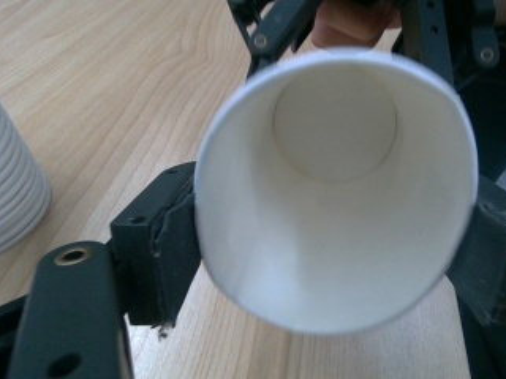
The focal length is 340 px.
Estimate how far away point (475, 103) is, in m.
0.332
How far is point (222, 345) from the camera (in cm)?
15.8
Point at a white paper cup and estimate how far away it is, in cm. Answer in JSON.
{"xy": [336, 169], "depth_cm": 13.4}
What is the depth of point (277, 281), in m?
0.096
